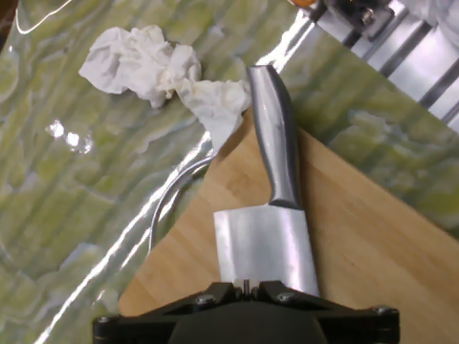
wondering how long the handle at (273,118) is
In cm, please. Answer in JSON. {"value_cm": 11.4}
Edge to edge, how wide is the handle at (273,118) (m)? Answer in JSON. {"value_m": 0.030}
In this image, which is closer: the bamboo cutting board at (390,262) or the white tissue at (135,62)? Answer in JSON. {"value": "bamboo cutting board"}
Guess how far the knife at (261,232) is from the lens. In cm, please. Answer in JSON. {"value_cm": 34.1}
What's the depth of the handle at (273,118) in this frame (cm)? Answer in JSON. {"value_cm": 33.5}
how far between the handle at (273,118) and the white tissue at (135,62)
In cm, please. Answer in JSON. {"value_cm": 17.2}
